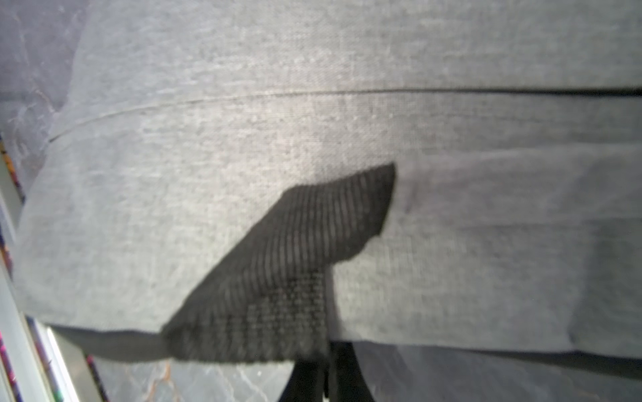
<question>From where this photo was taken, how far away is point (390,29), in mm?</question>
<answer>69 millimeters</answer>
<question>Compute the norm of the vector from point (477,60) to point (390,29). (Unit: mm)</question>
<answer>27 millimeters</answer>
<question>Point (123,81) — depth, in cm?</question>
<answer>8.5 centimeters</answer>
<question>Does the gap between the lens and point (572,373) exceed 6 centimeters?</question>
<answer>yes</answer>
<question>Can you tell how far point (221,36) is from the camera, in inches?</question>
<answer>3.0 inches</answer>
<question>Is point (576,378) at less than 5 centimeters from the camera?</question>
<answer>no</answer>
